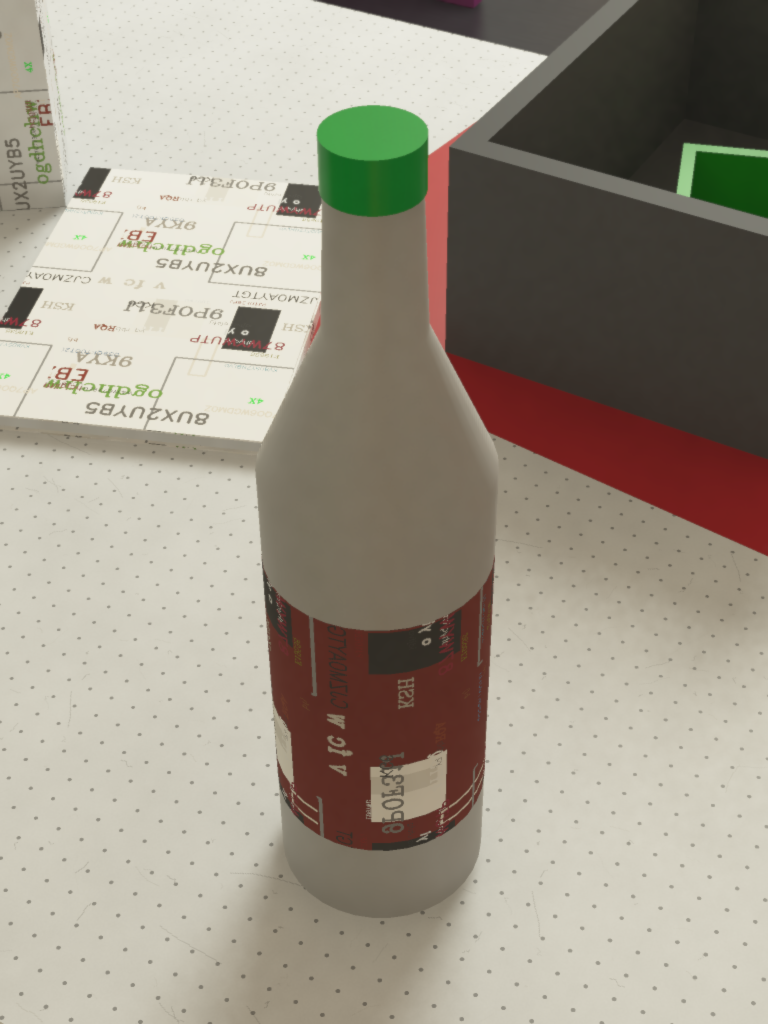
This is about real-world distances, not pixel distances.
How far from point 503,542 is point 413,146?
350 millimetres

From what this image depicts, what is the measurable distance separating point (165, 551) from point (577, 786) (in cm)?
22.3

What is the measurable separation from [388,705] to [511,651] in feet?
0.61

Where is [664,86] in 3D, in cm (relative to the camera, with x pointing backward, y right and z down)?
(-101.4, 16.7, -25.3)

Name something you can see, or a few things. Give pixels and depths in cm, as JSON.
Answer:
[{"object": "book", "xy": [165, 312], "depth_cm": 90.3}]

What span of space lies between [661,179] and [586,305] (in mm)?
223

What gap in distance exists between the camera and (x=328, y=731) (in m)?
0.56

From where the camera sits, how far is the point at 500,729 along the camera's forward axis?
69.6cm

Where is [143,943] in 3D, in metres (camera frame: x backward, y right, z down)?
(-0.620, -0.087, 0.157)

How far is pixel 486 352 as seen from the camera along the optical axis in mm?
876

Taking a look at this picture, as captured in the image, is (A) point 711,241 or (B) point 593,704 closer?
(B) point 593,704

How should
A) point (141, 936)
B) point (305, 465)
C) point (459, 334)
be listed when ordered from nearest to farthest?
point (305, 465) < point (141, 936) < point (459, 334)

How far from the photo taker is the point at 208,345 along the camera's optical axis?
2.889ft

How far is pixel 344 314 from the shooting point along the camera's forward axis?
18.90 inches

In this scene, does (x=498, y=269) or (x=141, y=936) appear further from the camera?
(x=498, y=269)

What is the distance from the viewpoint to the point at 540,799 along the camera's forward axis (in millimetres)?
668

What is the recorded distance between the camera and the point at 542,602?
2.463ft

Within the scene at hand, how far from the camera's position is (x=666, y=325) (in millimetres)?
807
